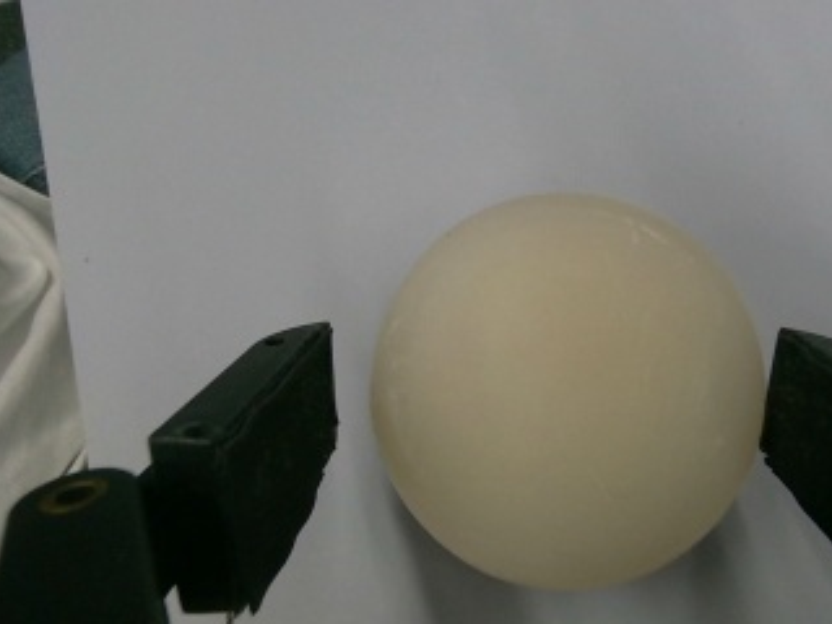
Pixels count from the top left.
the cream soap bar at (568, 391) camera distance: 8.6 centimetres
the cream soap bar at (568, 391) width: 5.9 centimetres
